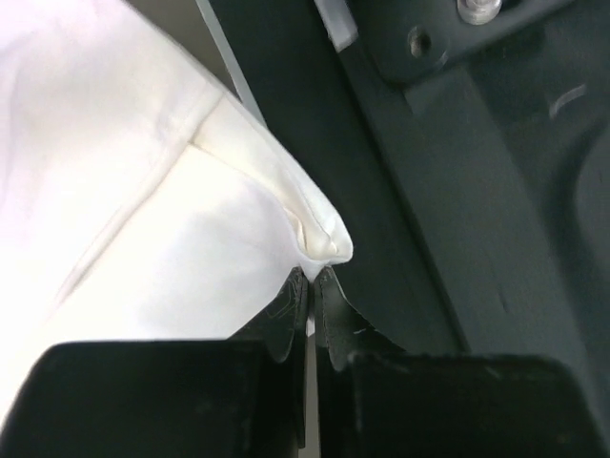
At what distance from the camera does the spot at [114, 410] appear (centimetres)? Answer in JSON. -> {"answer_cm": 3.1}
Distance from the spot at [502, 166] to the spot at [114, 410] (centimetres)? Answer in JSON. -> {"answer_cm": 13.5}
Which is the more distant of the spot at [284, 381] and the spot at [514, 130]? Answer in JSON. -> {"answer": "spot at [514, 130]"}
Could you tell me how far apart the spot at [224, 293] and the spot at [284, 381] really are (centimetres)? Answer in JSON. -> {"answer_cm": 11.8}
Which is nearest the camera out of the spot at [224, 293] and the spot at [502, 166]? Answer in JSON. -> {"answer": "spot at [502, 166]"}
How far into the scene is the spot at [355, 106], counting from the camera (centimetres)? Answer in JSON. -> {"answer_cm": 13.6}
